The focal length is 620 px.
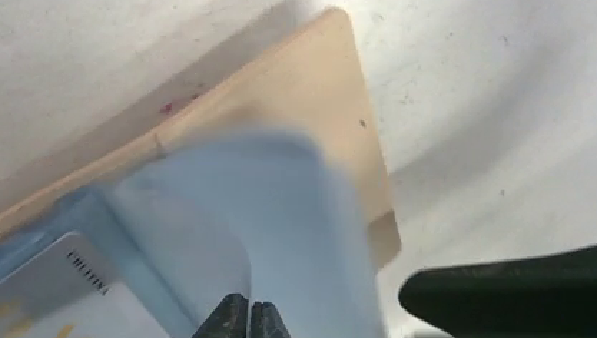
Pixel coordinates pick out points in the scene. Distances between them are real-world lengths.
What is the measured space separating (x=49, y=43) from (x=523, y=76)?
0.196 metres

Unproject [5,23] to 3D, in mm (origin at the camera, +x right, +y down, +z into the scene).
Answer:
(-66, -32, 140)

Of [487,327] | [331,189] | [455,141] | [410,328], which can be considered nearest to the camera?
[487,327]

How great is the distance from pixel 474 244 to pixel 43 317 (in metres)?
0.203

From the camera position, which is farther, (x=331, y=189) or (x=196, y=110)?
(x=331, y=189)

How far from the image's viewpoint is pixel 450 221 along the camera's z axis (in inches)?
10.92

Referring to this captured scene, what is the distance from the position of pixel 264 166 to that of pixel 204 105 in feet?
0.093

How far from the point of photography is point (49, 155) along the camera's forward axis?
15.6 cm

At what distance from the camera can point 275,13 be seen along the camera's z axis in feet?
0.601

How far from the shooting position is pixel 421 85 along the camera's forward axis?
0.233 metres

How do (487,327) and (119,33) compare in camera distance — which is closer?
(119,33)

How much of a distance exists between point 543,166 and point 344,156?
13.7 cm

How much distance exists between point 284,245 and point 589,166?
0.210 metres

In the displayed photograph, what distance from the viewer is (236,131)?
0.183 metres

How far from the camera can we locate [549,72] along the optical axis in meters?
0.280

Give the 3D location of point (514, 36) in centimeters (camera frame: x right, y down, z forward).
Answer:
(8.5, -5.2, 25.6)

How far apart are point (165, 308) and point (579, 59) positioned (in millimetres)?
218

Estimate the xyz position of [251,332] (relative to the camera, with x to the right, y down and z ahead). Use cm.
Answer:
(-1.0, 3.4, 12.6)

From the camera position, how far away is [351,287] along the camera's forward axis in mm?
232

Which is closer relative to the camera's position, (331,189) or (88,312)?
(88,312)

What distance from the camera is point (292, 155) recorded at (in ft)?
0.649

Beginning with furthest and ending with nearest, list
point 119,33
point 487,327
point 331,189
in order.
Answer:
point 331,189, point 487,327, point 119,33

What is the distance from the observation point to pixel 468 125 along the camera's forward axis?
25.9 centimetres
